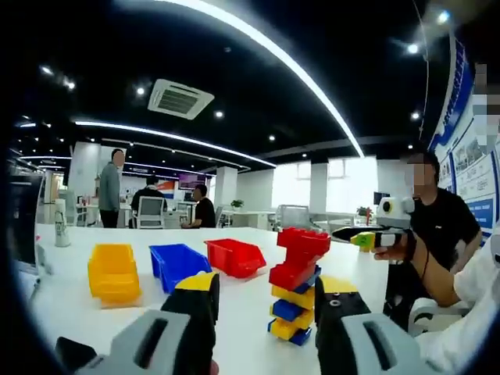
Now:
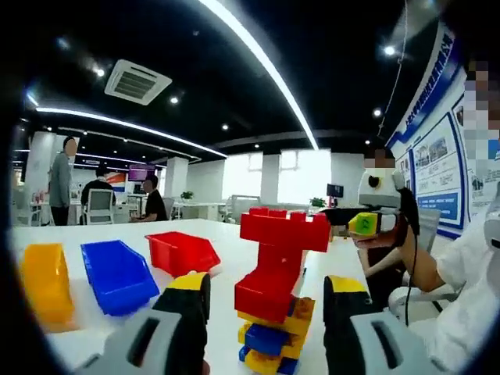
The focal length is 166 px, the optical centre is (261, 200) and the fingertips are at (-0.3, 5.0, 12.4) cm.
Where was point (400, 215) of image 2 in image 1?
[407, 233]
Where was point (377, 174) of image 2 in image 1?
[391, 201]
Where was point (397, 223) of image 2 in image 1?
[400, 240]
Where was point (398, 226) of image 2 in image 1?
[406, 243]
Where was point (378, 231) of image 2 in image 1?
[377, 246]
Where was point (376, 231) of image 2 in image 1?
[374, 246]
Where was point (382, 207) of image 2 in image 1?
[391, 227]
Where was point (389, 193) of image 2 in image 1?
[397, 217]
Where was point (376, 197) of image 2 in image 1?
[387, 219]
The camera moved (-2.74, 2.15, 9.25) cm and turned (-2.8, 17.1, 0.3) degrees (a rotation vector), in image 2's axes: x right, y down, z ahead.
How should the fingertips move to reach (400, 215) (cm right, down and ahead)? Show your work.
In image 1: (407, 233)
Lens distortion: too large to triangulate
Depth by eye ≈ 20.4 cm
Right of the camera ≈ 23.3 cm
Down from the camera ≈ 2.5 cm
From the fingertips = (right, down, depth) − fingertips = (23.3, 2.5, 20.4) − (-0.3, 5.0, 12.4) = (23.6, -2.5, 8.0) cm
Would the fingertips close on that exact spot? no
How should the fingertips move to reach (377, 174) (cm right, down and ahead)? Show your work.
In image 1: (391, 201)
Lens distortion: too large to triangulate
Depth by eye ≈ 22.5 cm
Right of the camera ≈ 19.4 cm
Down from the camera ≈ -4.3 cm
From the fingertips = (right, down, depth) − fingertips = (19.4, -4.3, 22.5) − (-0.3, 5.0, 12.4) = (19.7, -9.3, 10.1) cm
Would the fingertips close on that exact spot? no
